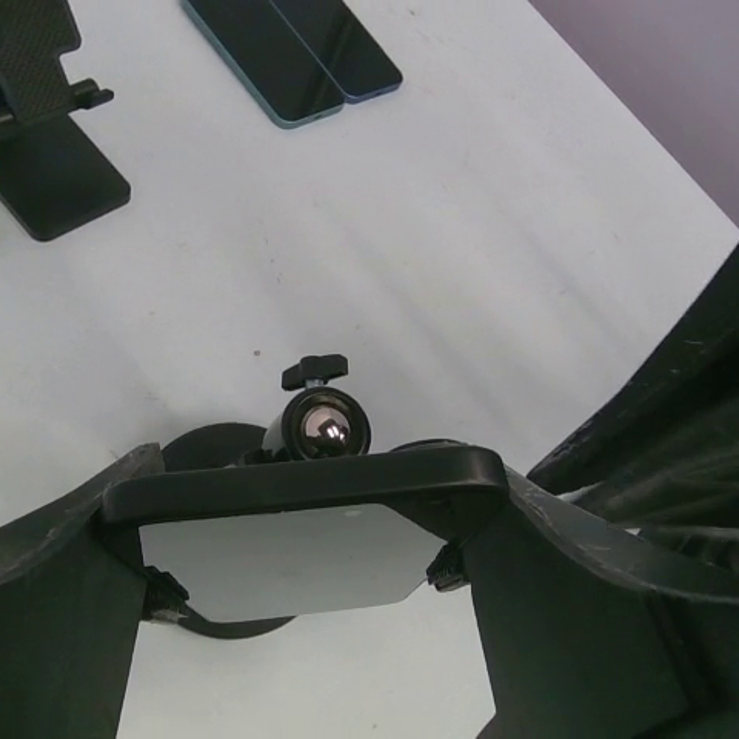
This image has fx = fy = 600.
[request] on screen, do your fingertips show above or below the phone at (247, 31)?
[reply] below
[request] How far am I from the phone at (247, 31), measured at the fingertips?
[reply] 44.2 centimeters
